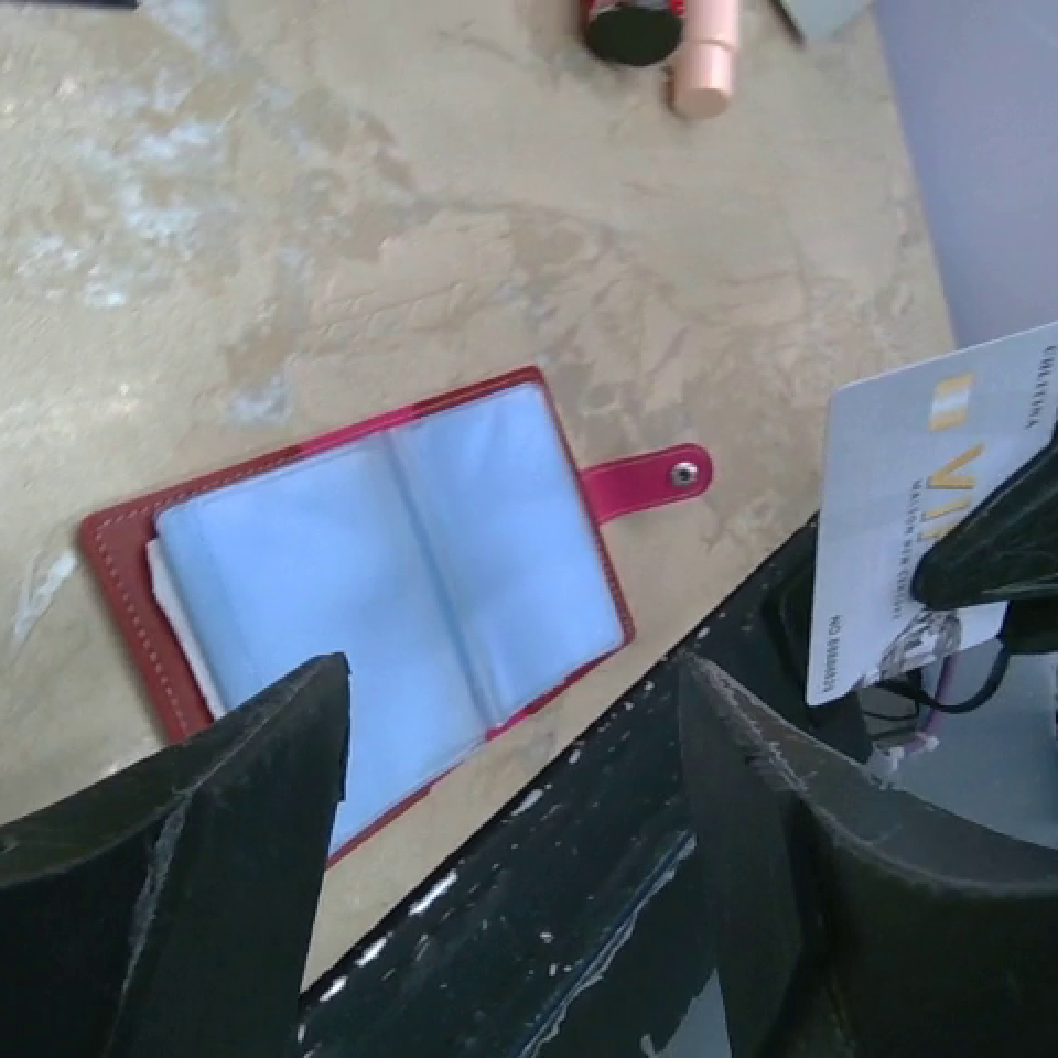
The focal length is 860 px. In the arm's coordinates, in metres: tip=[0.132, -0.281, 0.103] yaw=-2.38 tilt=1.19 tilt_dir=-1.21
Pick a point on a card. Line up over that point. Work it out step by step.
Card: pixel (929, 435)
Spot straight below the gripper: (257, 683)
Gap right in the image ~ 0.063 m
Gap up in the image ~ 0.047 m
Image right, in the arm's axes = (cos(yaw), sin(yaw)) = (cos(-2.38), sin(-2.38)) = (-0.724, -0.690)
Image up, in the arm's axes = (-sin(yaw), cos(yaw)) = (0.690, -0.724)
Move = gap right * image right + gap up * image up = 0.063 * (-0.724, -0.690) + 0.047 * (0.690, -0.724) = (-0.013, -0.077) m
Target = tip + move = (0.132, -0.281) + (-0.013, -0.077) = (0.119, -0.358) m
Distance to move = sqrt((-0.013)**2 + (-0.077)**2) = 0.078 m
Lined up before moving (within 0.02 m)? 0.078 >= 0.02, so no
